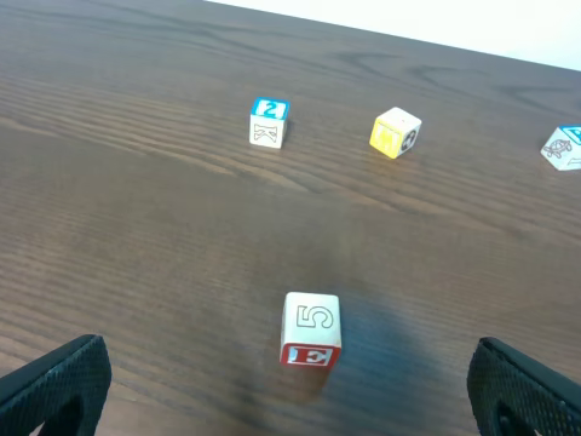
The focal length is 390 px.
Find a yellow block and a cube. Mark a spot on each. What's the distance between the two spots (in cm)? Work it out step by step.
Yellow block: at (386, 138), depth ≈ 35.0 cm
Cube: at (571, 145), depth ≈ 35.3 cm
Gap across the image ≈ 17.0 cm
Depth gap = 35.3 - 35.0 = 0.3 cm
Total distance = √(gap across the image² + depth gap²) = √(17.0² + 0.3²) = 17.0 cm
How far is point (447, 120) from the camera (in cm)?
41.1
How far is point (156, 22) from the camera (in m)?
0.50
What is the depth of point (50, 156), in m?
0.32
